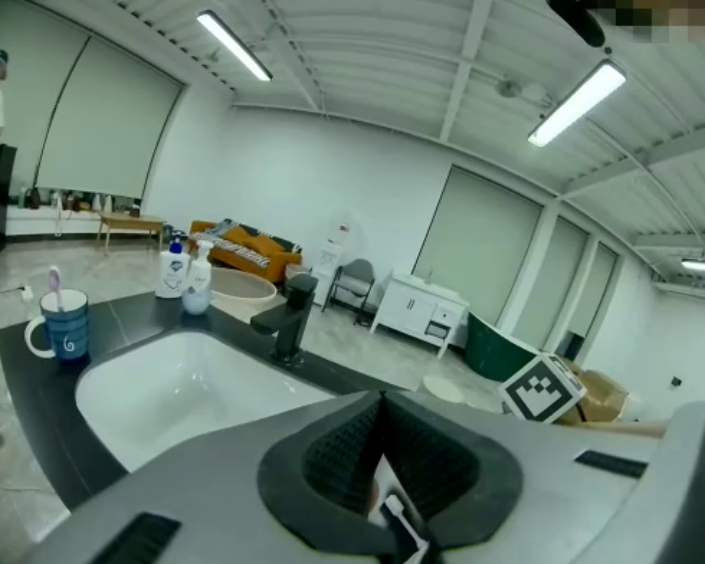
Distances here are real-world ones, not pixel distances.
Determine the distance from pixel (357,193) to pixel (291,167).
1.22 meters.
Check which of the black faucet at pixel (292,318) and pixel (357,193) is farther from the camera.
Pixel (357,193).
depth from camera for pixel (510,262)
2.87 meters.
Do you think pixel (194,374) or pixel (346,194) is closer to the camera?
Pixel (194,374).
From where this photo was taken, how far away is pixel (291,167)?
3.33 meters.
